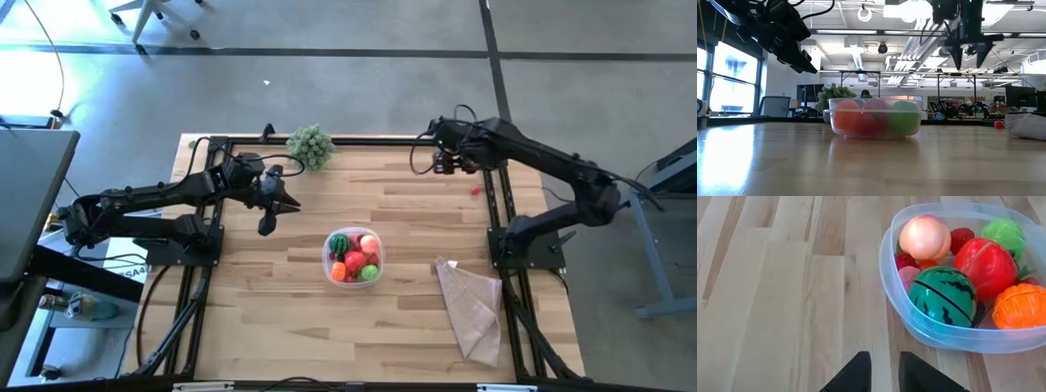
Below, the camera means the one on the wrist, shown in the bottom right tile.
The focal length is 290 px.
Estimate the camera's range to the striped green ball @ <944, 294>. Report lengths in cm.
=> 24.0 cm
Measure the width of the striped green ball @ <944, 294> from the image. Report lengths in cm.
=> 5.6 cm
